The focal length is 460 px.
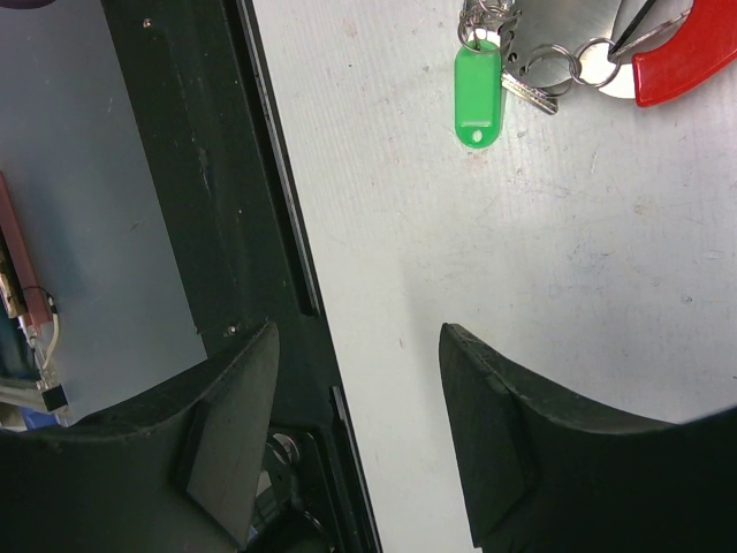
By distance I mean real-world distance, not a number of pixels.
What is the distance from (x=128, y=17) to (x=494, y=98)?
1.005 feet

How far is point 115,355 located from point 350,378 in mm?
345

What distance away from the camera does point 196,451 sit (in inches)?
3.00

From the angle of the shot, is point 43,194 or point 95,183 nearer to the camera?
point 95,183

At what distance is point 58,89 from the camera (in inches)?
17.24

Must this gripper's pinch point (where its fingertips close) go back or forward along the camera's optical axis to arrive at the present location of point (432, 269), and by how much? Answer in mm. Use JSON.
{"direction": "forward", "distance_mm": 109}

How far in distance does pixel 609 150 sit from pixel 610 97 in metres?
0.02

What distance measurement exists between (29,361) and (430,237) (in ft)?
2.42

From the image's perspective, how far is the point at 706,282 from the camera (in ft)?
0.61

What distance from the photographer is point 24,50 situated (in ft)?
1.49

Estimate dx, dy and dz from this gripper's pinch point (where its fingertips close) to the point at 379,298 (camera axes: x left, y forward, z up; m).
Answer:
(-0.011, 0.136, 0.004)

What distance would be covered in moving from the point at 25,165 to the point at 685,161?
2.074 feet

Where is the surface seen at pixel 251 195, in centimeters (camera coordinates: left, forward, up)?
(8.2, 32.6, 5.7)

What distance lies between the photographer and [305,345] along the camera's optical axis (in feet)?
1.11

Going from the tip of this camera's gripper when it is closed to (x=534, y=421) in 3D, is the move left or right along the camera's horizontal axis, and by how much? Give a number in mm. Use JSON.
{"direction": "right", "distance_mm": 29}

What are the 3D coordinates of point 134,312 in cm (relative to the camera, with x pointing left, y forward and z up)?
(24.1, 46.8, -3.9)

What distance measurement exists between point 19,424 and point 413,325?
783mm

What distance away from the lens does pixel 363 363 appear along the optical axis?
307 millimetres

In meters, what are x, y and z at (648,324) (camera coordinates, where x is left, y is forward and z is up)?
(-0.128, 0.203, -0.022)

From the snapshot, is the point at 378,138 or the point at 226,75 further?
the point at 226,75

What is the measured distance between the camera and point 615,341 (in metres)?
0.21

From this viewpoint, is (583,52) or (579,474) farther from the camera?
(583,52)

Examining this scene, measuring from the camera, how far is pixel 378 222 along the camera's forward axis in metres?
0.27

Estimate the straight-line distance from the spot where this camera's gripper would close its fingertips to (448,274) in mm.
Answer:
117

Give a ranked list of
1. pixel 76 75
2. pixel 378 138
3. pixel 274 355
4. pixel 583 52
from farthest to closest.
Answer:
pixel 76 75 → pixel 378 138 → pixel 583 52 → pixel 274 355

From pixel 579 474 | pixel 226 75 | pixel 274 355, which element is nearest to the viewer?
pixel 579 474

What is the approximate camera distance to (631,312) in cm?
20.6
